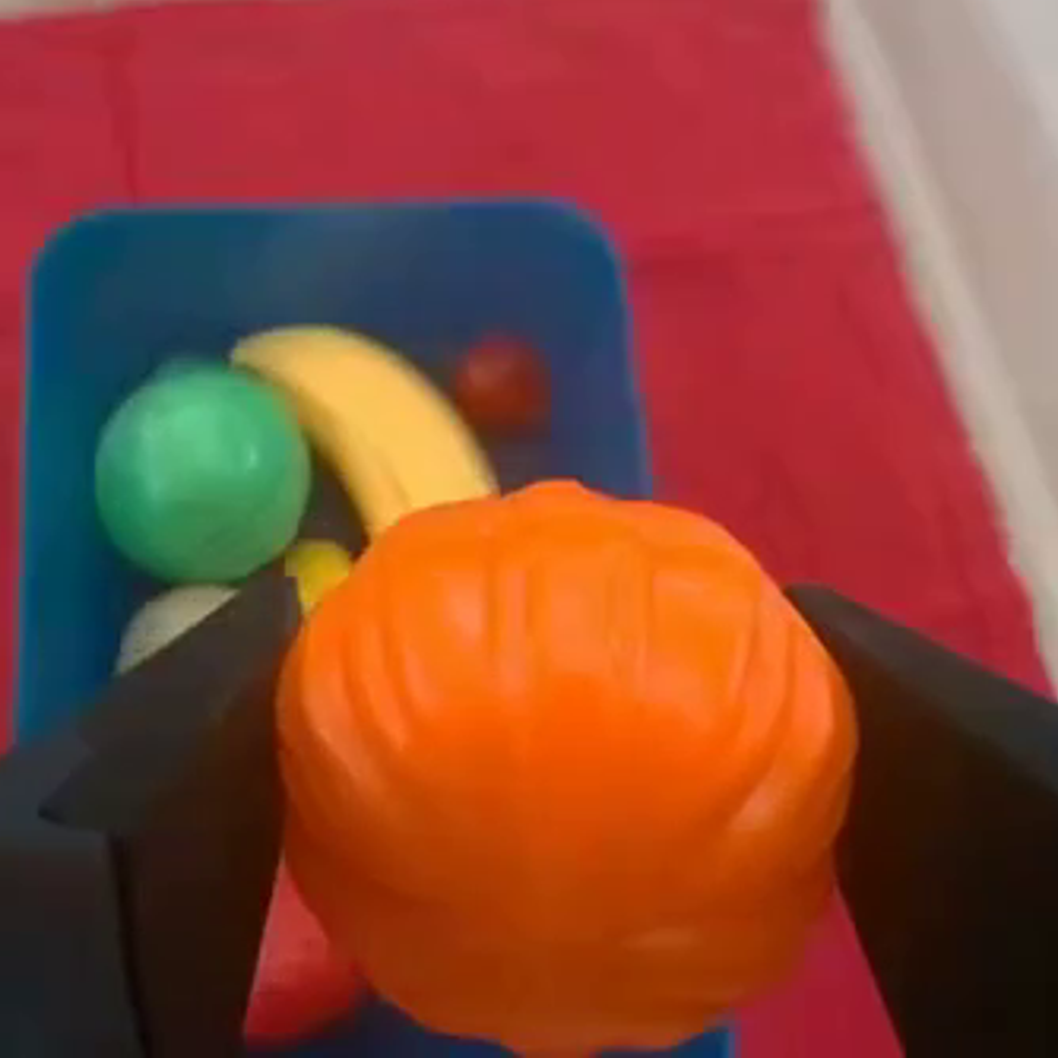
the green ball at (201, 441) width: 4.6 cm
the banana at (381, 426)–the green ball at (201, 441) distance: 4.2 cm
